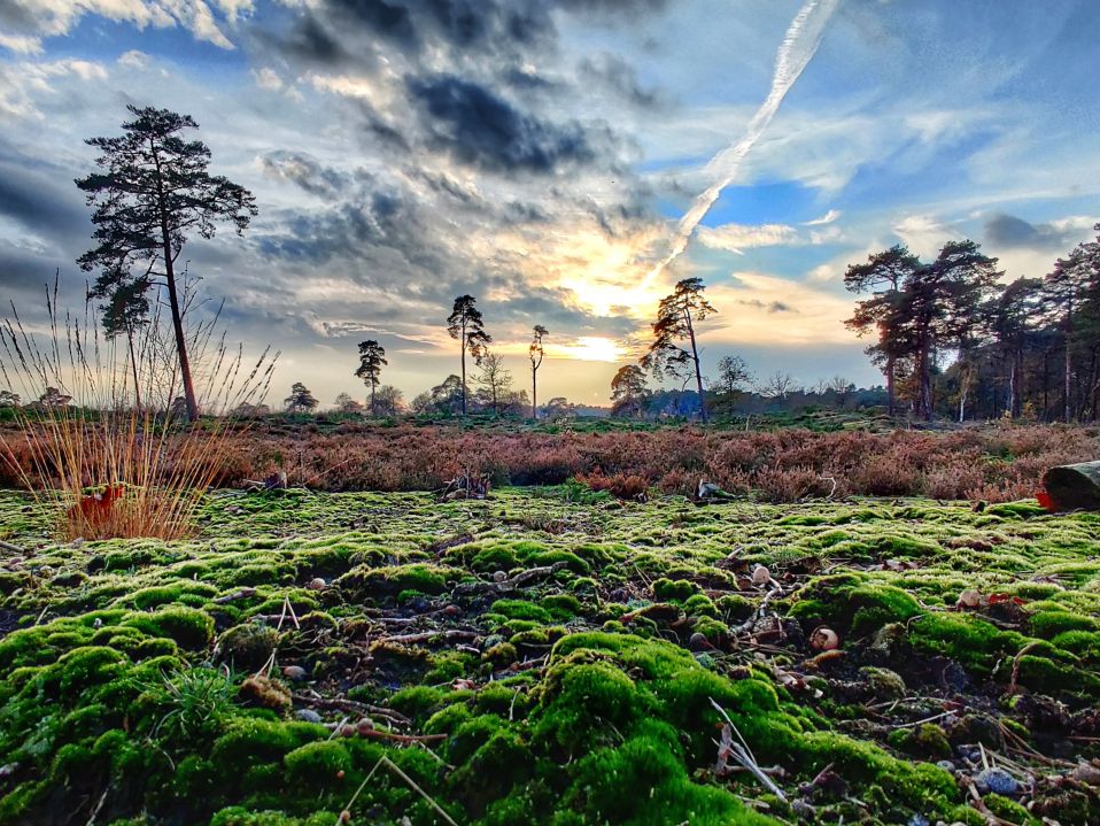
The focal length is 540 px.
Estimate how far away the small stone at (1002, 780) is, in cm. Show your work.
Endpoints: (974, 777), (1022, 785)
Actual span: about 15.3 cm
Span in the image = sqrt((1022 - 974)^2 + (785 - 777)^2) = 49 px
Distance = focal length * actual span / span in the image = 540 * 15.3 / 49 = 168.6 cm
